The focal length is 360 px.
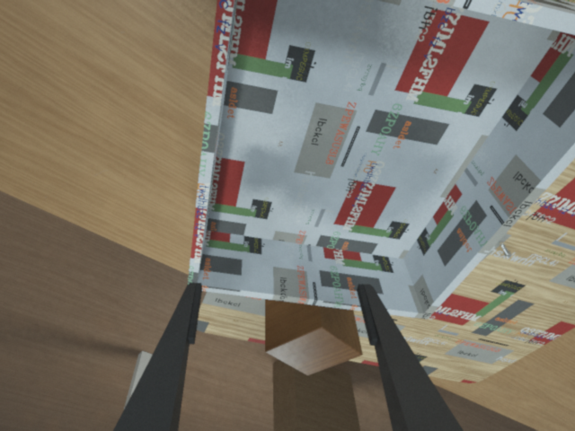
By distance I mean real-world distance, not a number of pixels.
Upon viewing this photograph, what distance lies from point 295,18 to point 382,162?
0.120 metres

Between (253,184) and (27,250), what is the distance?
127.2 cm

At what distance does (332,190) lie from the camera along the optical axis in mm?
291

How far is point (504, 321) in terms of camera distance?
43.4cm

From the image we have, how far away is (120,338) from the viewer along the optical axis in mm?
1594

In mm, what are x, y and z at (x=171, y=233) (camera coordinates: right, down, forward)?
(-105, 16, 318)

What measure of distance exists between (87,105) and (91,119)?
0.011 metres

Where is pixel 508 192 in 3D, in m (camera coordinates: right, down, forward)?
(0.137, -0.014, 0.240)

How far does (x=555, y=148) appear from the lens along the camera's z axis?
0.699 ft

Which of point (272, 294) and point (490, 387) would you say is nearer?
point (272, 294)

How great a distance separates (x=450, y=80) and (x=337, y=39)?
0.255ft

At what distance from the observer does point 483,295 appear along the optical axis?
0.399 m

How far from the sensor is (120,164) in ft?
0.878

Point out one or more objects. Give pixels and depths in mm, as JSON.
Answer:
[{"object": "bolt", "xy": [506, 250], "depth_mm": 346}, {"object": "bin", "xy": [390, 139], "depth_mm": 263}, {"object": "cube", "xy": [310, 335], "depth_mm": 318}]

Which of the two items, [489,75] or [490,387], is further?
[490,387]

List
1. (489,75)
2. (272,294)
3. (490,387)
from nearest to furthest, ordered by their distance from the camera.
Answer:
(489,75)
(272,294)
(490,387)

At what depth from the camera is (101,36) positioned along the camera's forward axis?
0.208m

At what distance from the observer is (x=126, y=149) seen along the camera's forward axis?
0.259 metres
